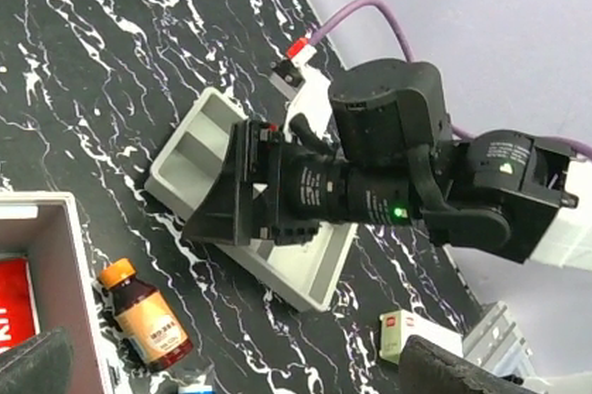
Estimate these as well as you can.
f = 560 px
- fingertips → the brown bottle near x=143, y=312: 0.324m
